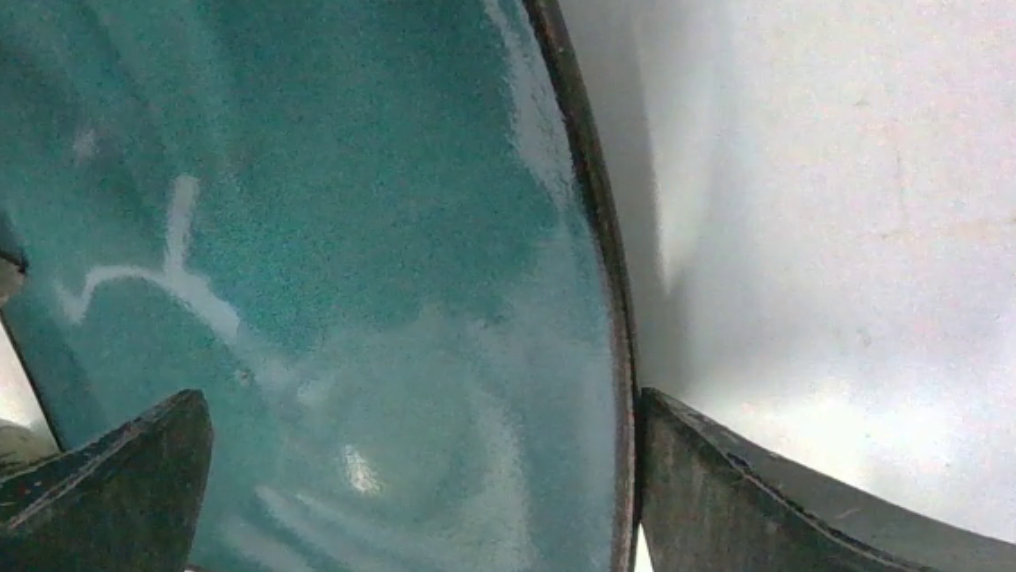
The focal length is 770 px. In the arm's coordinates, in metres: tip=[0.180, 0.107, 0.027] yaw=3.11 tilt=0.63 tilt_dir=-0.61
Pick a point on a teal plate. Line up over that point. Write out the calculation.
Teal plate: at (235, 83)
Going straight down, the gripper lands at: (449, 367)
Error right in the image ≈ -0.047 m
Error up in the image ≈ 0.053 m
Image right, in the arm's axes = (cos(yaw), sin(yaw)) = (cos(3.11), sin(3.11)) = (-1.000, 0.032)
Image up, in the arm's axes = (-sin(yaw), cos(yaw)) = (-0.032, -1.000)
Move = error right × image right + error up × image up = -0.047 × (-1.000, 0.032) + 0.053 × (-0.032, -1.000) = (0.045, -0.055) m
New position = tip + move = (0.180, 0.107) + (0.045, -0.055) = (0.225, 0.052) m
Length of the move = √(0.045² + (-0.055)²) = 0.071 m
Lined up before the move (within 0.02 m)? 0.071 ≥ 0.02, so no
